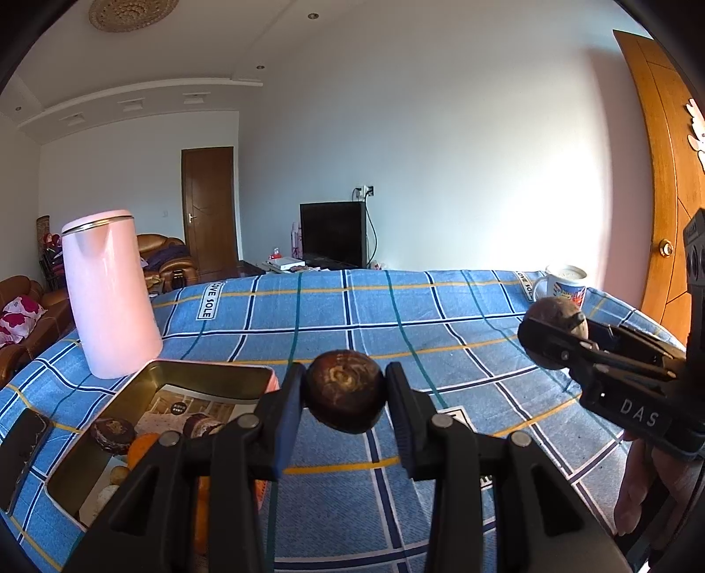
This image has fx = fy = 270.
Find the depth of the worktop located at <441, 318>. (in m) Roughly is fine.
Roughly 0.42 metres

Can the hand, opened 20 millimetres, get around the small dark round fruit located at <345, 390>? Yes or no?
No

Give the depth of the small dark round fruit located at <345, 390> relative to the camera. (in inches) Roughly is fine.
Roughly 4 inches

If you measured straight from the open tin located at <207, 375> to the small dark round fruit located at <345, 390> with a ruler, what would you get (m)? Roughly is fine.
Roughly 0.20 metres

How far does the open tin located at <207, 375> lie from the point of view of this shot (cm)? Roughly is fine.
Roughly 24 centimetres

